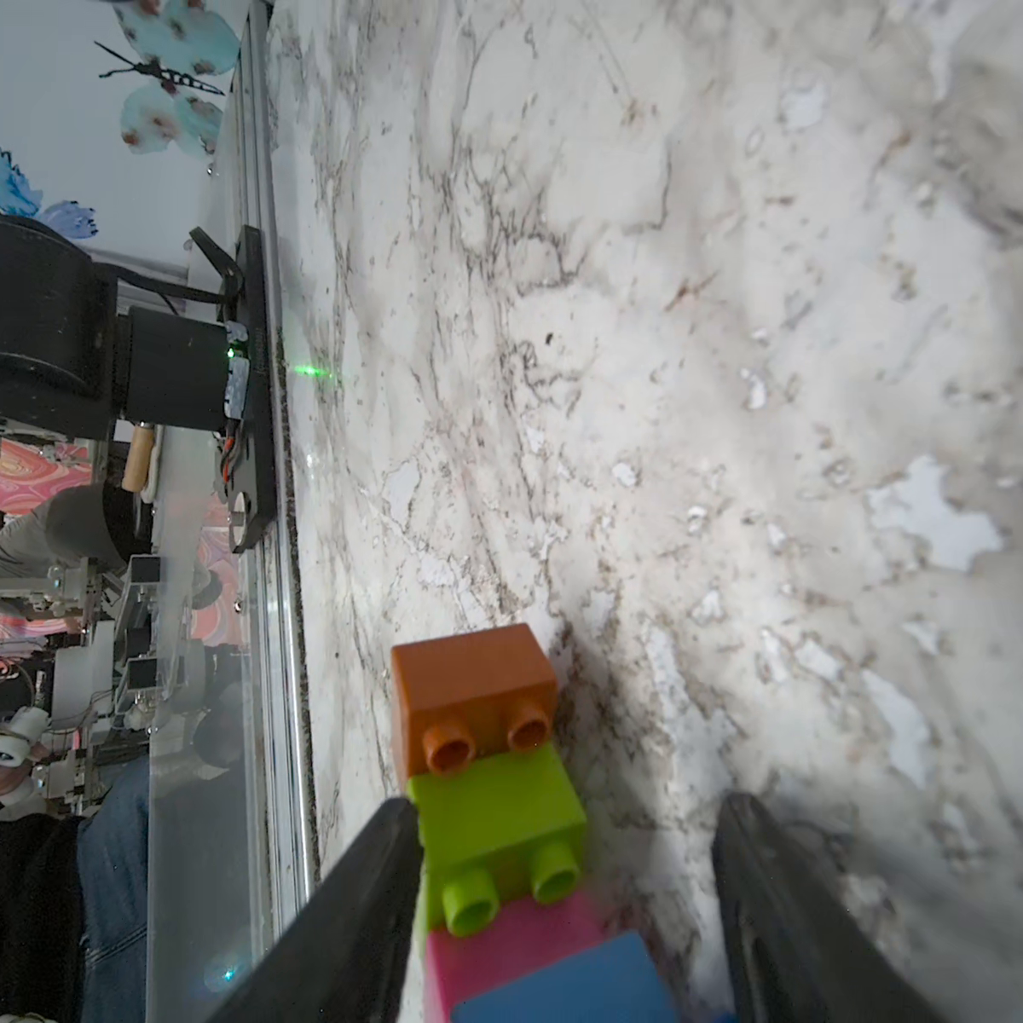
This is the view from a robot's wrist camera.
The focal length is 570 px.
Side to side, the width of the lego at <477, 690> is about 3.2 cm.
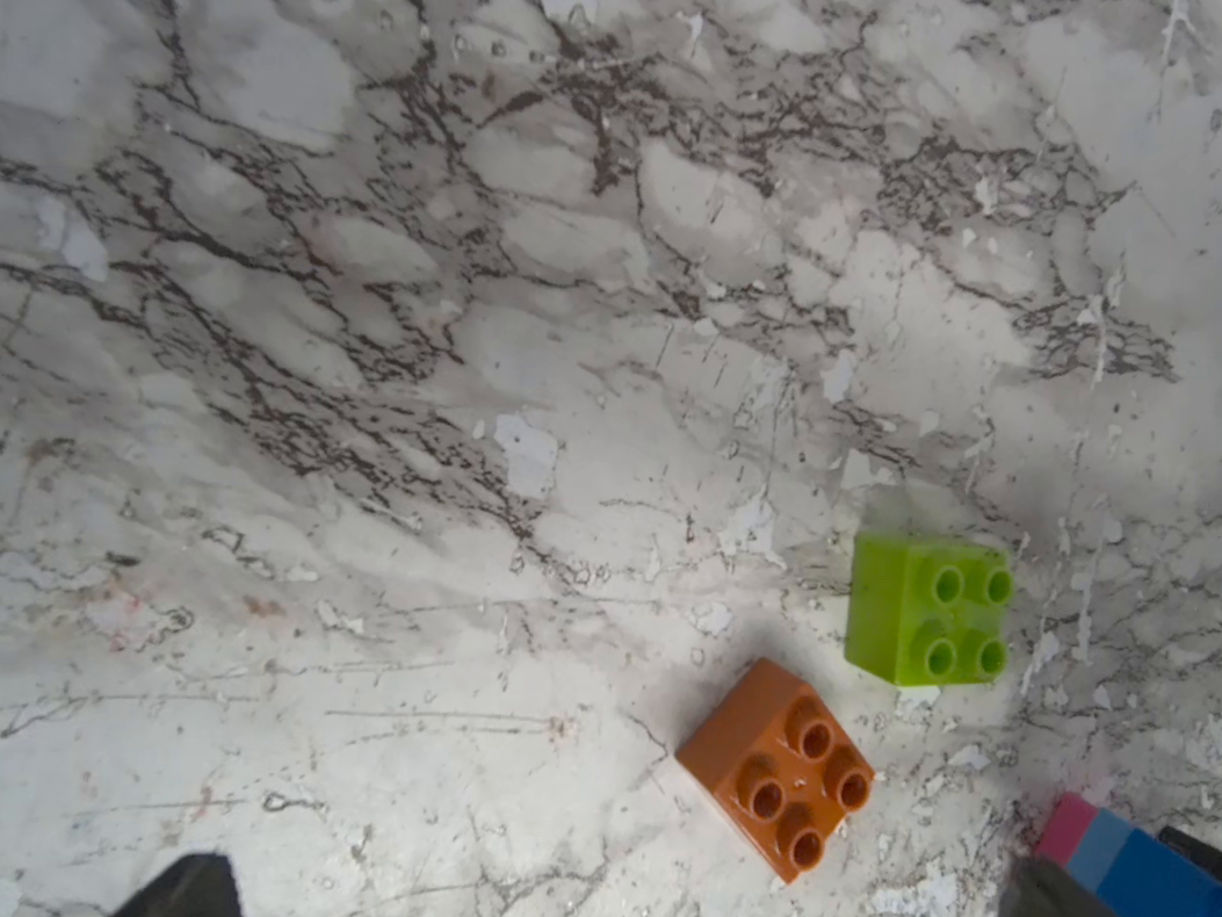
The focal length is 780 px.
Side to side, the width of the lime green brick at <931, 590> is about 3.7 cm.
